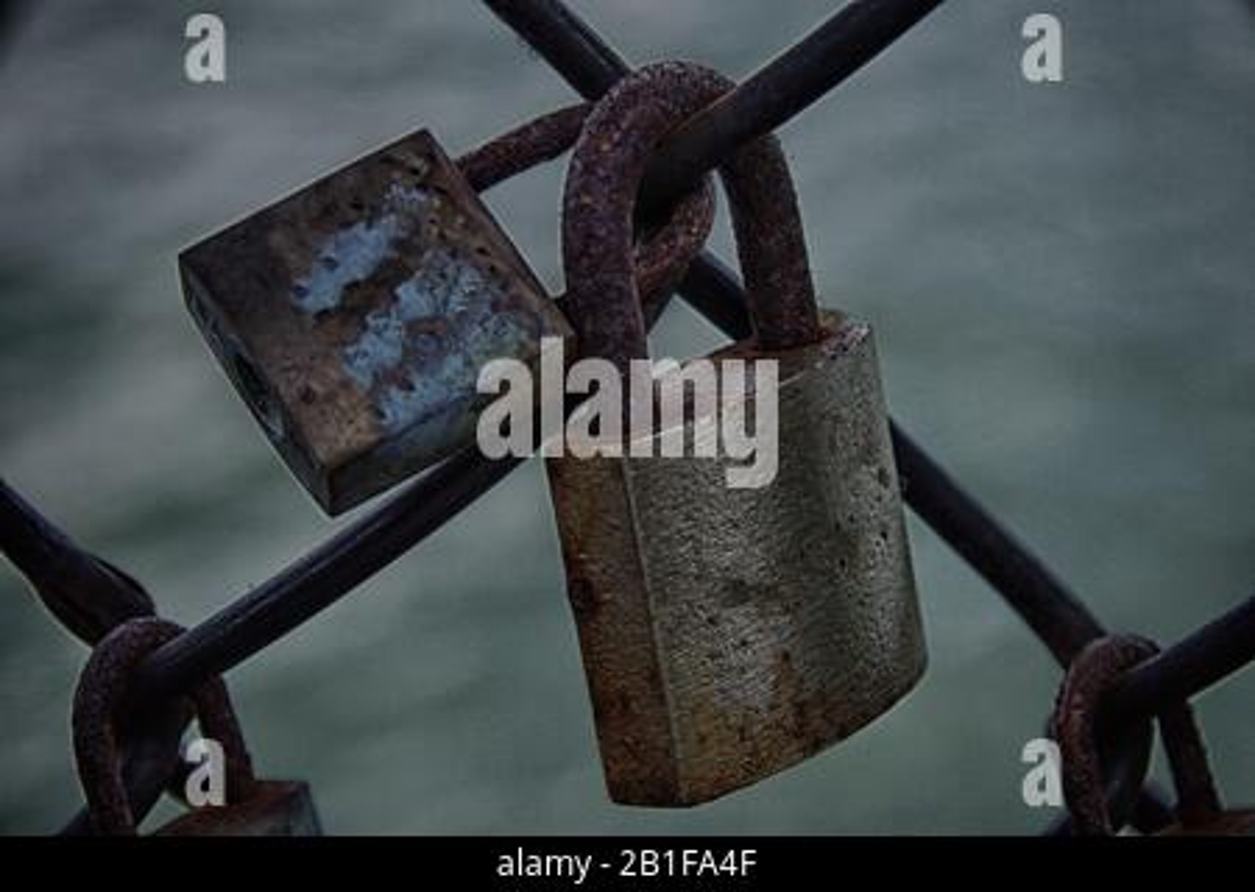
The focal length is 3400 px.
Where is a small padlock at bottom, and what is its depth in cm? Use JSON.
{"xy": [255, 815], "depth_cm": 39.0}
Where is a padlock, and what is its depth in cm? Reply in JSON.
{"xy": [704, 550], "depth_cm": 32.9}
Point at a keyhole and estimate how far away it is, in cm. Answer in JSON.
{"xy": [257, 394], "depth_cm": 32.1}
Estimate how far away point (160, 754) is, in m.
0.385
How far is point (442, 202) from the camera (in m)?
0.321
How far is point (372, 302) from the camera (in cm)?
31.7
